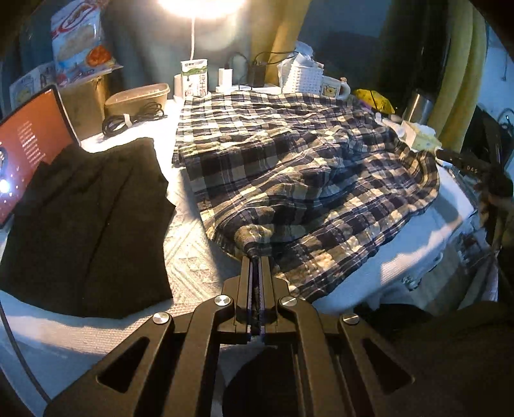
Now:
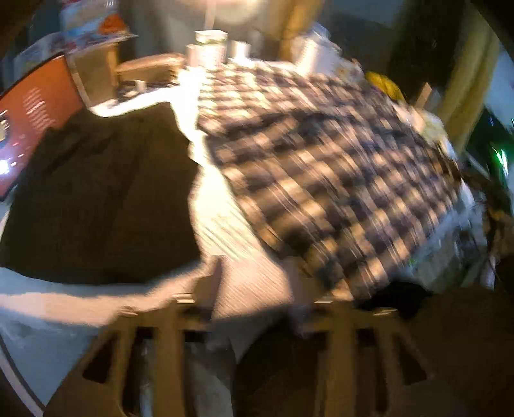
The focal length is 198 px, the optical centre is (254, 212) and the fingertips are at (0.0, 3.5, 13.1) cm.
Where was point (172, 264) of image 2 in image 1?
[145, 303]
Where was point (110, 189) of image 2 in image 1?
[93, 225]
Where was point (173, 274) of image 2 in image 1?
[147, 311]
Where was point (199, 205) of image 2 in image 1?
[171, 246]
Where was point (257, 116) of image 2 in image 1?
[233, 146]
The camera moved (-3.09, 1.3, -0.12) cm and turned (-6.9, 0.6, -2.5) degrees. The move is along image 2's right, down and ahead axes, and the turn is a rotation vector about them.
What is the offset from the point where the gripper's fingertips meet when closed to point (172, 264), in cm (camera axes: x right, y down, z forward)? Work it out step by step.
Match in image 1: (145, 303)
Lens distortion: too large to triangulate
Estimated depth ≈ 14.0 cm
Right of the camera ≈ -6.3 cm
Down from the camera ≈ 4.0 cm
From the fingertips = (right, down, depth) − fingertips = (-6.3, 4.0, 14.0) − (0.0, 3.5, 13.1) = (-6.3, 0.5, 0.9) cm
Would closing now pinch that exact spot? no
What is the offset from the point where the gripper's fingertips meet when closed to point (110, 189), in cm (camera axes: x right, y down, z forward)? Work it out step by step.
Match in image 1: (93, 225)
Lens distortion: too large to triangulate
Estimated depth ≈ 15.8 cm
Right of the camera ≈ -14.5 cm
Down from the camera ≈ -2.3 cm
From the fingertips = (right, down, depth) − fingertips = (-14.5, -2.3, 15.8) − (0.0, 3.5, 13.1) = (-14.5, -5.8, 2.7) cm
Would closing now pinch that exact spot? no
